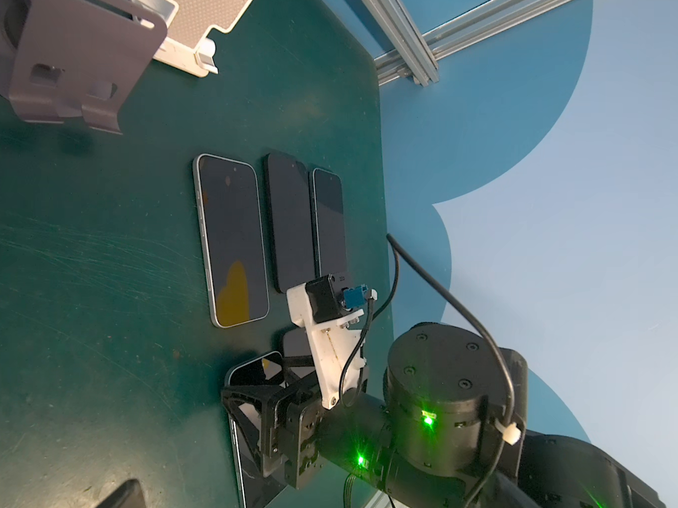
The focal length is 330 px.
[INFO] the purple stand at pixel (75, 57) axial distance ahead of gripper: 143 mm
[INFO] tool-frame up/down offset to the purple stand at pixel (75, 57): up by 115 mm
[INFO] the purple stand at pixel (75, 57) lateral offset from the jaws: left by 117 mm
